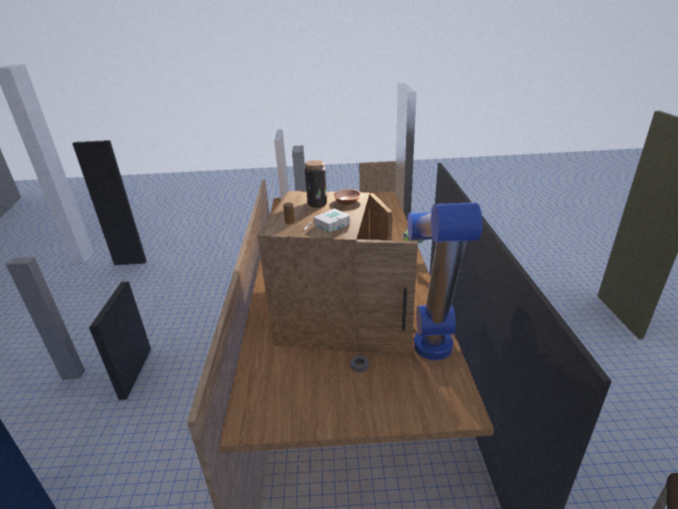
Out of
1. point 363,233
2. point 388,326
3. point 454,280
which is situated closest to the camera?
point 454,280

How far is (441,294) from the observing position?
125.4cm

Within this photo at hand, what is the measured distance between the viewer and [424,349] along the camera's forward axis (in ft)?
4.59

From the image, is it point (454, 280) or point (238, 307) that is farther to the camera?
point (238, 307)

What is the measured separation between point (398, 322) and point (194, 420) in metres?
0.63

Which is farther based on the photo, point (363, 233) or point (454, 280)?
point (363, 233)

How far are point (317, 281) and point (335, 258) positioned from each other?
10.4cm

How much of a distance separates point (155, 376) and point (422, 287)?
1753mm

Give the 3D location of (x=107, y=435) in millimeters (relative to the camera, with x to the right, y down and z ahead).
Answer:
(-1188, 928, 2257)

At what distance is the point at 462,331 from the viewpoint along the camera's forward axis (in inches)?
89.88

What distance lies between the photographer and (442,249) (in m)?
1.14

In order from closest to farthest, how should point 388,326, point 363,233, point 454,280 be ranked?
point 454,280, point 388,326, point 363,233

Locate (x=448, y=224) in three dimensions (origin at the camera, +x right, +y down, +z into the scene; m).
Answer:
(0.265, -0.071, 1.062)

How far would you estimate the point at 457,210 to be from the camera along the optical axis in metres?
1.07

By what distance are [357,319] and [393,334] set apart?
123 millimetres

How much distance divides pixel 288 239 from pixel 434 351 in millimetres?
579

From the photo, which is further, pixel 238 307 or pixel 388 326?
pixel 238 307

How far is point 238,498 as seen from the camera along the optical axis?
149.1cm

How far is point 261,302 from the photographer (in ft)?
5.65

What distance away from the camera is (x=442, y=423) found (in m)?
1.19

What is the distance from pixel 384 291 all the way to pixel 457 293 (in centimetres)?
114.1

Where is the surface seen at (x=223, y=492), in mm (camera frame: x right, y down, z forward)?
(-345, 714, 1317)

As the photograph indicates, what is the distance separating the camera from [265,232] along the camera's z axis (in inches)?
51.45
